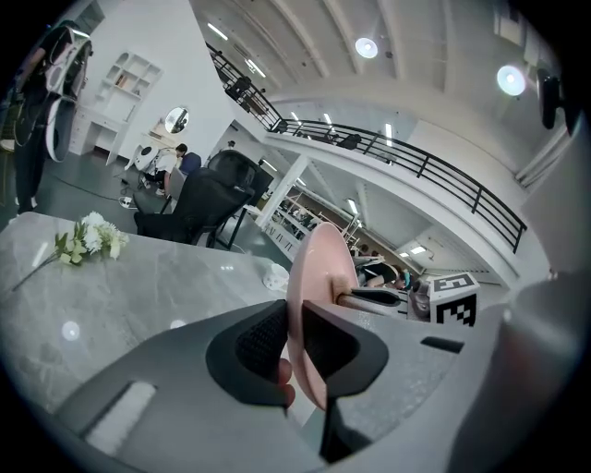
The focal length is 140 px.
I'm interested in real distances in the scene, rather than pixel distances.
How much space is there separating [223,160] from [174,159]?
287.6 cm

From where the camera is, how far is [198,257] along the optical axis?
0.484 metres

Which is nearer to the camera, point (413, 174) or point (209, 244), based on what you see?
point (209, 244)

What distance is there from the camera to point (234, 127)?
389.4 centimetres

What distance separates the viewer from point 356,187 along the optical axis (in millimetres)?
3458

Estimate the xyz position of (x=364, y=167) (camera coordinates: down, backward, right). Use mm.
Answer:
(-1367, -2568, 1469)

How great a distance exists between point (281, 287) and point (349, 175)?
312.1 centimetres

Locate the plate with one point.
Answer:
(320, 277)

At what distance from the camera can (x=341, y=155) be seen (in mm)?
2839

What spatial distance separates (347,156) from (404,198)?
4.813 feet

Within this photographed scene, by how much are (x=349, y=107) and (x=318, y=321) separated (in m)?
5.796

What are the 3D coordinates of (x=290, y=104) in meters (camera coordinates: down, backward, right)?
(-5.298, -4.537, -0.138)

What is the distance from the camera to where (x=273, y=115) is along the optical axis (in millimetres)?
4280

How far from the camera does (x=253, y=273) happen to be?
2.082 ft

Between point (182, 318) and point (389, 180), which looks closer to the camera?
point (182, 318)

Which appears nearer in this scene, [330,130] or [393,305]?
[393,305]

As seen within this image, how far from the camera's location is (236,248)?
2.255 meters

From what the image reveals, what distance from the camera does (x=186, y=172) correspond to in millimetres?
2531
